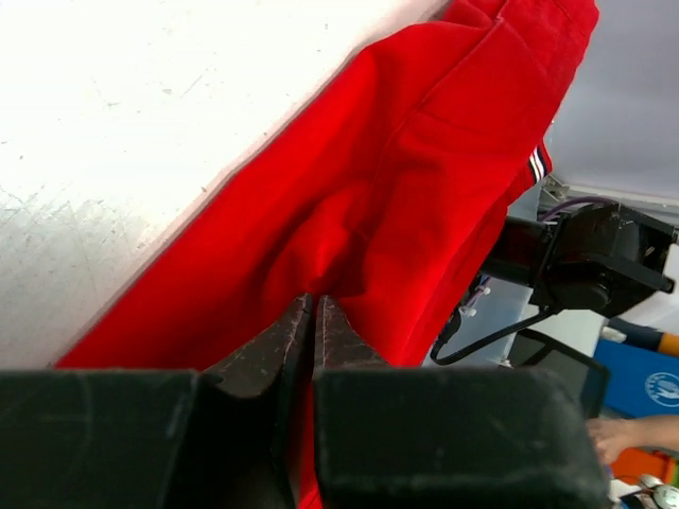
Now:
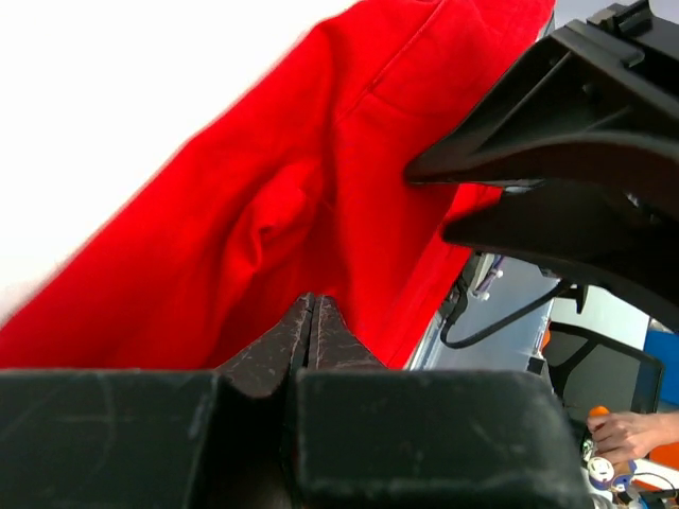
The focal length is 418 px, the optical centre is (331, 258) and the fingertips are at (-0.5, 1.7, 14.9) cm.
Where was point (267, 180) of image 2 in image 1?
[315, 205]
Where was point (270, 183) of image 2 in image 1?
[316, 208]
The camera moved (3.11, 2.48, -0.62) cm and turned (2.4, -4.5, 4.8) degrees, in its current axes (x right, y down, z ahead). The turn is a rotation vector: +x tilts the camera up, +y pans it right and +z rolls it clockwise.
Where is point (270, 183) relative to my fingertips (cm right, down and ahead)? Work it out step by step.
In image 1: (316, 208)
Lens distortion: small
Corrected for the turn = (316, 208) rotated by (-2.4, 4.5, -4.8) degrees = (345, 226)
Shift in x = 345 - 270 = 75 px
Pixels from centre = 345 - 331 = 14 px
Depth = (focal length * move right - pixels from centre * move ahead) / shift = (418 * 3.11 - 14 * (-0.62)) / 75 = (1299.98 - (-8.68)) / 75 = 1308.66 / 75 = 17.4 cm
Right of the camera = (x - centre x) * depth / focal length = (270 - 331) * 17.4 / 418 = -2.5 cm
Down from the camera = (y - centre y) * depth / focal length = (183 - 258) * 17.4 / 418 = -3.1 cm
From the fingertips = (right, down, depth) - fingertips = (-2.5, -3.1, 17.4) - (-0.5, 1.7, 14.9) = (-2.0, -4.8, 2.5) cm
Between the fingers? no
